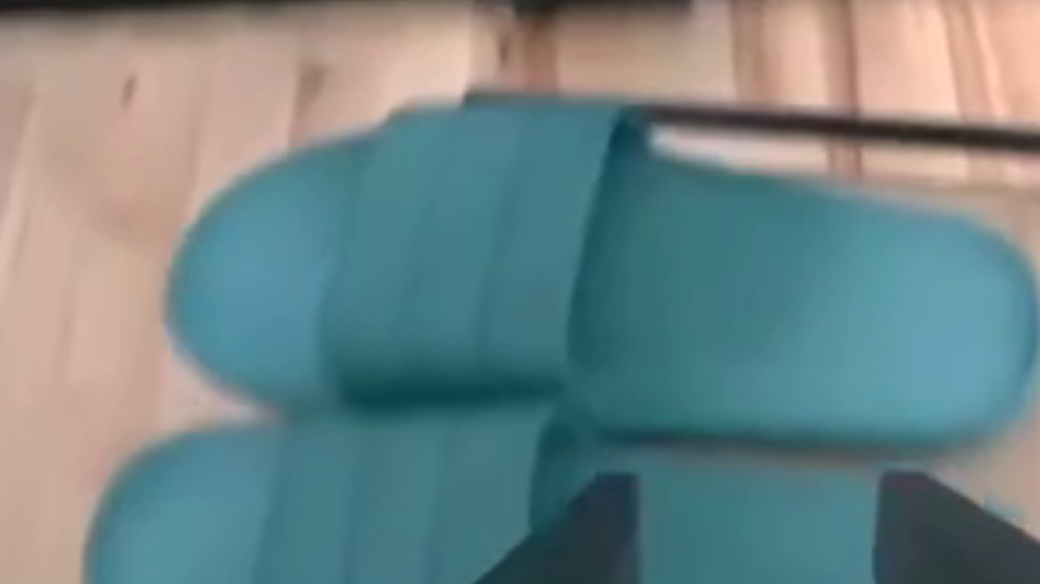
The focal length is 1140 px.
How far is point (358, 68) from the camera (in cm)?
60.7
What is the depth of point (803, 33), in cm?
61.7
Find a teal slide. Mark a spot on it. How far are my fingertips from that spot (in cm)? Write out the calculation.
Where the fingertips would meet: pixel (776, 508), depth ≈ 10.9 cm
Teal slide: pixel (470, 257), depth ≈ 30.8 cm
Ahead = object depth − fingertip depth = 30.8 − 10.9 = 19.9 cm
Right of the fingertips ≈ -6.3 cm
Down from the fingertips ≈ -3.4 cm
Distance = √(ahead² + right² + down²) = √(19.9² + (-6.3)² + (-3.4)²) = 21.1 cm
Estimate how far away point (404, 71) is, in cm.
60.5
